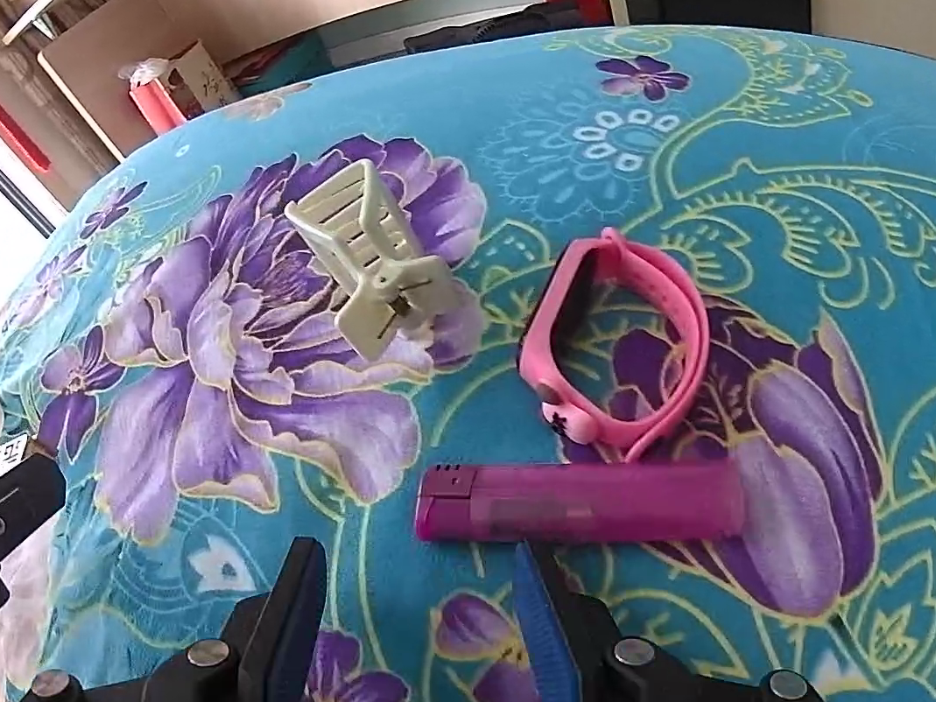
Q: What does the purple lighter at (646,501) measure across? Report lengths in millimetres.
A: 18 millimetres
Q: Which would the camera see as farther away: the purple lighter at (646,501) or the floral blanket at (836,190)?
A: The floral blanket
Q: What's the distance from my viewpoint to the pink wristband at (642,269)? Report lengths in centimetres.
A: 13.7 centimetres
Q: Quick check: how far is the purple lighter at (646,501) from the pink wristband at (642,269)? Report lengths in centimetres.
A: 6.6 centimetres
